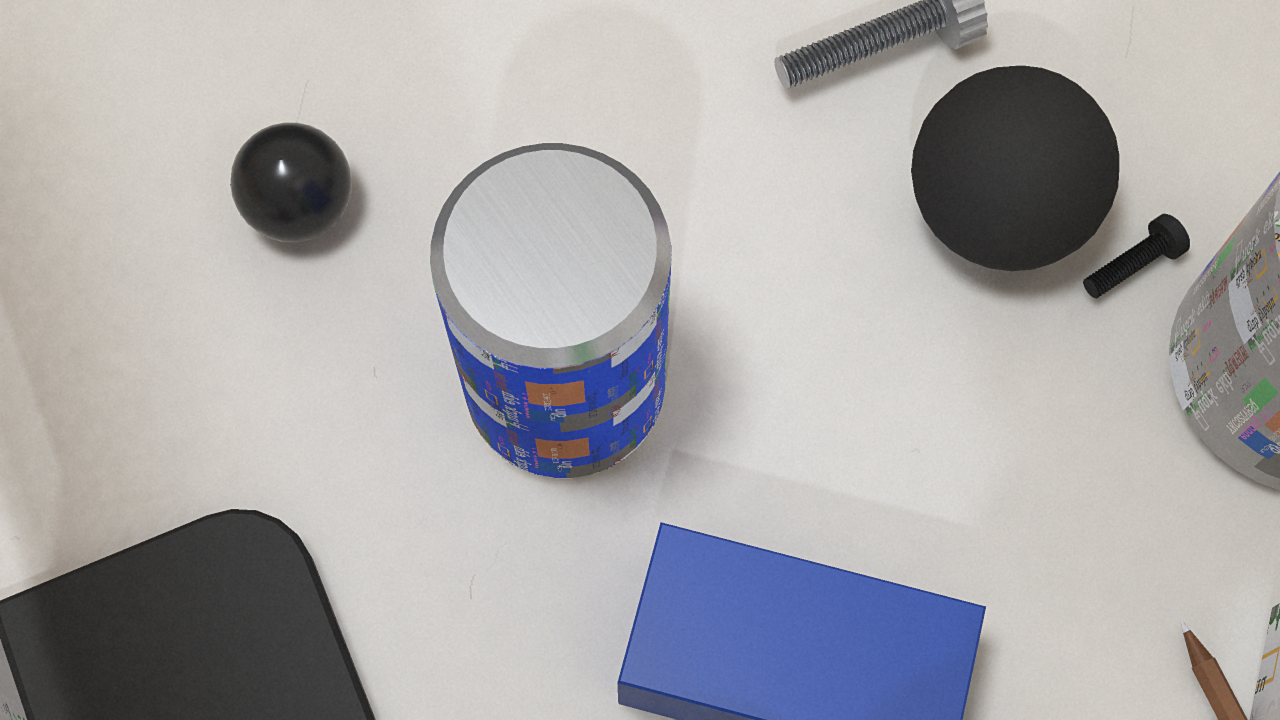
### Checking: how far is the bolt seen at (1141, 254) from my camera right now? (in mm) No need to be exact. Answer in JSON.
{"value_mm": 638}

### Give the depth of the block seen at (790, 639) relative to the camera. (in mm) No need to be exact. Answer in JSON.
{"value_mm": 564}

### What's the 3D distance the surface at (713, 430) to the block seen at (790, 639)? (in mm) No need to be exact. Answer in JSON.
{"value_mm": 90}

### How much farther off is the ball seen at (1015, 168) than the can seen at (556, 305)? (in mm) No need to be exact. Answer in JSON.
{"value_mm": 78}

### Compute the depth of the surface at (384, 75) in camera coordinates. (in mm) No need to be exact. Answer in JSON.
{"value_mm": 670}

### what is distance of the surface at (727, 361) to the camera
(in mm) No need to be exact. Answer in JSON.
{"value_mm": 637}

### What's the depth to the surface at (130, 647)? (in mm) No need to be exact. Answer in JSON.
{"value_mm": 595}

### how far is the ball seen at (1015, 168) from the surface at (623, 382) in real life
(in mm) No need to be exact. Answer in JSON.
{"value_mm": 145}

